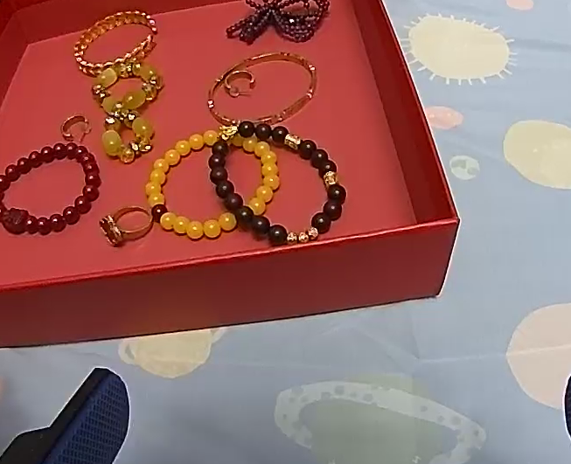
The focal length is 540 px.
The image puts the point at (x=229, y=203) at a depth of 229 millimetres.
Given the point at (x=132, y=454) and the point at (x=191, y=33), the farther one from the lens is the point at (x=191, y=33).
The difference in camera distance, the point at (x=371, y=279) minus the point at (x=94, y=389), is 94 millimetres.
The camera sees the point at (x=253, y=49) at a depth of 310 millimetres.
